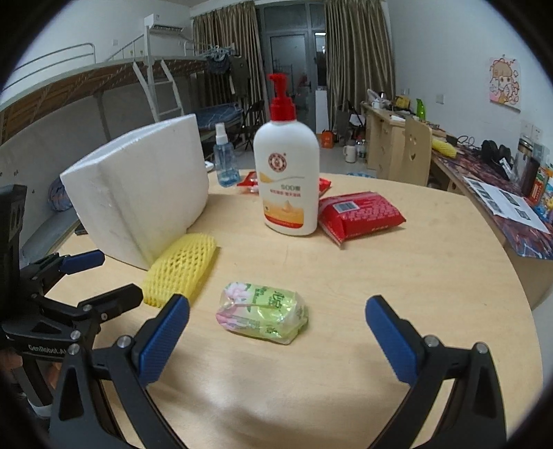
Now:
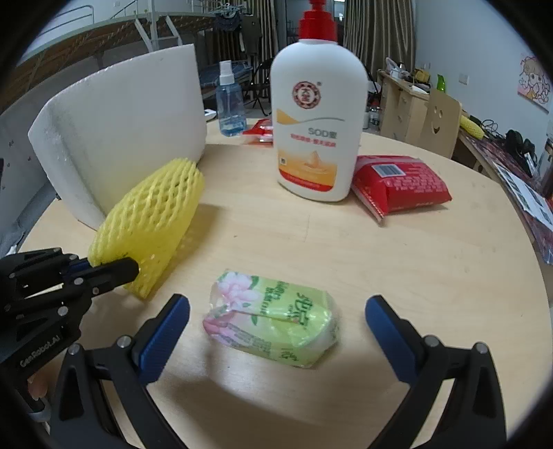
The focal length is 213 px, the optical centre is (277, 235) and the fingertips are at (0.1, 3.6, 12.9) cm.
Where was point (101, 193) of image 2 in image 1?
[138, 233]
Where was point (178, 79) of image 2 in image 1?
[185, 145]
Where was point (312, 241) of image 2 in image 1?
[290, 264]
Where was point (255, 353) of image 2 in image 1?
[250, 331]
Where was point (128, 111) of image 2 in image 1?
[153, 172]
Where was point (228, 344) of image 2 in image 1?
[233, 328]
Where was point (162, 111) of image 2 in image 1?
[176, 172]
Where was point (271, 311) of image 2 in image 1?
[258, 301]
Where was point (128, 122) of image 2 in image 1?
[154, 181]
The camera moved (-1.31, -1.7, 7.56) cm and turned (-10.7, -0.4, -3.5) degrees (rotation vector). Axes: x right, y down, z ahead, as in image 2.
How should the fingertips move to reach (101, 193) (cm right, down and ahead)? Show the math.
In image 1: (138, 233)
Lens distortion: too large to triangulate
Depth ~ 12.8 cm
Right of the camera ~ -14.6 cm
Down from the camera ~ -3.5 cm
Offset = (right, down, depth) - fingertips = (-14.6, -3.5, 12.8) - (0.1, 3.6, 12.9) = (-14.7, -7.1, -0.1) cm
Between the fingers? no
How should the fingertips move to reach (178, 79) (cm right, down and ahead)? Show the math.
In image 1: (185, 145)
Lens distortion: too large to triangulate
Depth ~ 16.2 cm
Right of the camera ~ -10.5 cm
Down from the camera ~ -16.6 cm
Offset = (right, down, depth) - fingertips = (-10.5, -16.6, 16.2) - (0.1, 3.6, 12.9) = (-10.6, -20.2, 3.3) cm
Between the fingers? no
